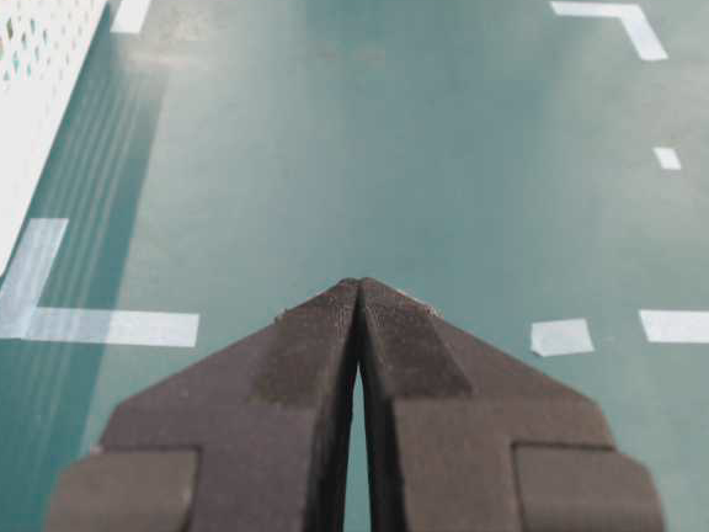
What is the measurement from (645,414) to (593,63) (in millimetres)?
270

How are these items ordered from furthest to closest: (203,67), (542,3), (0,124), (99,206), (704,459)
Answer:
(542,3), (203,67), (99,206), (0,124), (704,459)

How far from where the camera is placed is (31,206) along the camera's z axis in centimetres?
37.8

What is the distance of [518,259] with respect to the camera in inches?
14.83

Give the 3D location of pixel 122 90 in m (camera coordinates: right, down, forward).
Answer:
(-0.135, -0.102, 0.452)

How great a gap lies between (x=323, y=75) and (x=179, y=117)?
9.4cm

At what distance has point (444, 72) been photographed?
488 millimetres

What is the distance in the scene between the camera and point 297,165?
41.5 cm

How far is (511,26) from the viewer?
0.54m

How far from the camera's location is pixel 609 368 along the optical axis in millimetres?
334

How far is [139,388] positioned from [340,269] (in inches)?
4.20

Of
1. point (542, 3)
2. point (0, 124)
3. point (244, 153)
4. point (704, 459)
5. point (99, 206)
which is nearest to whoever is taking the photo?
point (704, 459)

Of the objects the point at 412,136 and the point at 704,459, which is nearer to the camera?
the point at 704,459

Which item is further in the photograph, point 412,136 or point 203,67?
point 203,67

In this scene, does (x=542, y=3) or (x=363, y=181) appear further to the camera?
(x=542, y=3)

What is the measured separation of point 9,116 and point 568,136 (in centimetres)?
29.5

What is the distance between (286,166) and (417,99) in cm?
10.2

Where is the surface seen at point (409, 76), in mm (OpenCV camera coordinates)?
(34, -116, 482)

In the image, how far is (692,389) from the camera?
0.33 m

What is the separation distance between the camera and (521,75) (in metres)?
0.49

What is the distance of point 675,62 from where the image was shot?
51.7 centimetres

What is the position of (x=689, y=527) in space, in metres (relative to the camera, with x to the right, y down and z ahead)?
(0.122, 0.095, 0.285)

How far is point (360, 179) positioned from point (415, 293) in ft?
0.27
